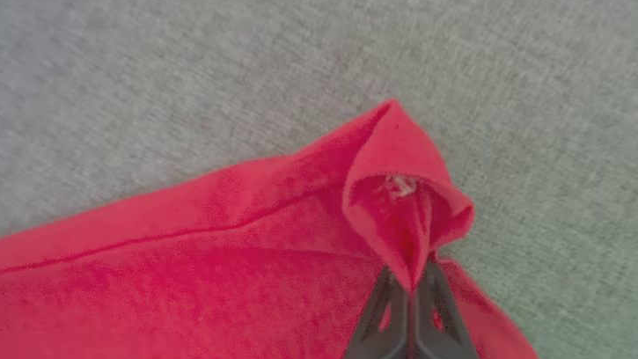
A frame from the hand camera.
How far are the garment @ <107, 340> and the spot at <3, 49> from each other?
2.9 inches
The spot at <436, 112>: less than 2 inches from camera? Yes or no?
No
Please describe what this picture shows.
The picture shows a bright pinkish-red piece of fabric with a folded, pinched corner near dark gripper fingers, against a plain grey textured surface.
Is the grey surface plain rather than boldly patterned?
Yes, it is plain.
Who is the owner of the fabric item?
The photo does not reveal its owner.
